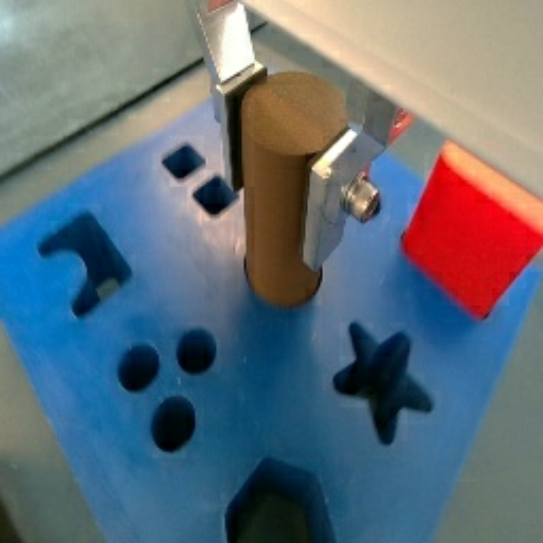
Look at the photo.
Input: Nearer to camera: the point at x=13, y=414, or the point at x=459, y=217?
Output: The point at x=459, y=217.
Input: What is the distance between the camera and the point at x=268, y=138? (Unit: cm)
Output: 11.9 cm.
Input: In this picture, how far from the camera is the point at x=228, y=518? (Unit: cm)
Output: 13.1 cm.
Input: The point at x=524, y=486 — depth? (Unit: cm)
Output: 18.4 cm.
Input: How far away does the point at x=132, y=45 sit from the point where this was shot? (Unit: cm)
Output: 32.4 cm.
Input: Please tell me the depth of the point at x=342, y=438 as seen from the camera. (Unit: cm)
Output: 14.1 cm.
Input: Now find how far the point at x=268, y=138 is from the point at x=132, y=45. (Unit: cm)
Output: 27.7 cm.
